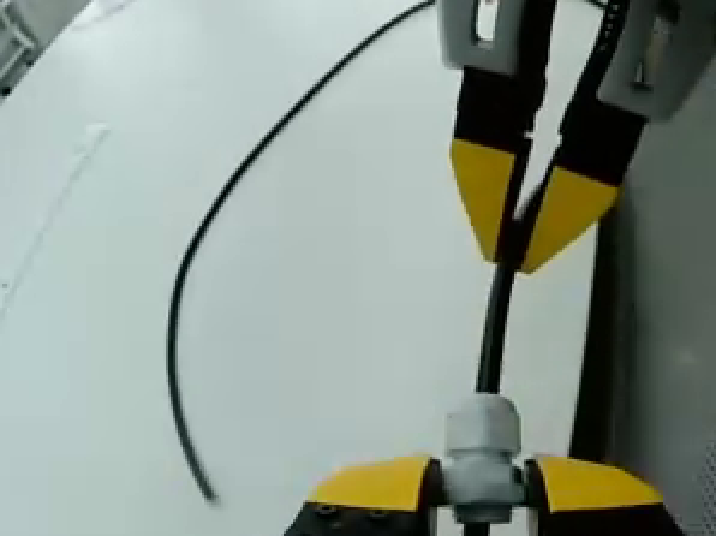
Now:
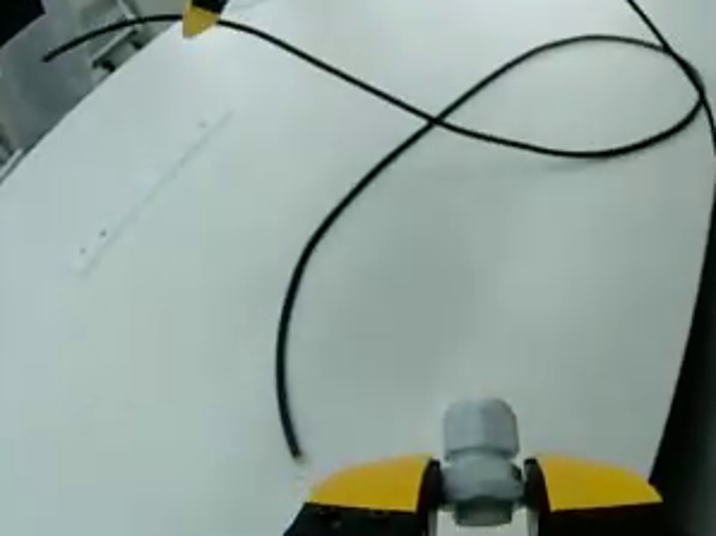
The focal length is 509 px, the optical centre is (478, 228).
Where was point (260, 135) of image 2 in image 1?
[135, 147]
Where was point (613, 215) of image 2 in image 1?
hidden
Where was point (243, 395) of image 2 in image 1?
[150, 435]
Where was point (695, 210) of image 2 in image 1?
hidden
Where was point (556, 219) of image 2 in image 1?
[434, 194]
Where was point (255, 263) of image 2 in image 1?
[141, 290]
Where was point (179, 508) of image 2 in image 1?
out of view
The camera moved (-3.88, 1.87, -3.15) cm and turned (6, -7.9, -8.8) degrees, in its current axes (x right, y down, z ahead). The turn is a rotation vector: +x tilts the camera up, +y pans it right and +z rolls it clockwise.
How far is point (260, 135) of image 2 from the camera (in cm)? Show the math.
Same point in image 1: (135, 147)
Lens distortion: too large to triangulate
Depth ≈ 53.7 cm
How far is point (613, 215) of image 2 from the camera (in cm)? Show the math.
Same point in image 1: hidden, so can't triangulate
Depth ≈ 36.9 cm
